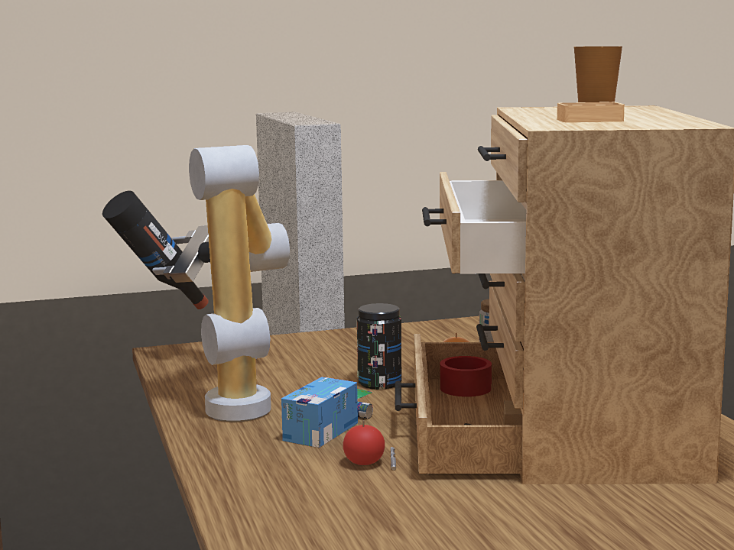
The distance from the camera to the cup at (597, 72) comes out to 5.6 ft.
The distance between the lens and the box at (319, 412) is 5.8 ft.
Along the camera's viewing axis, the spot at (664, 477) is 5.3 ft out.
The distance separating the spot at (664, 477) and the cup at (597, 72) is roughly 2.0 ft.
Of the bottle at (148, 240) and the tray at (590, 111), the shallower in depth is the tray.
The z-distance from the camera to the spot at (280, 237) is 6.9 ft.
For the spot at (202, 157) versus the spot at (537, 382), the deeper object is the spot at (202, 157).
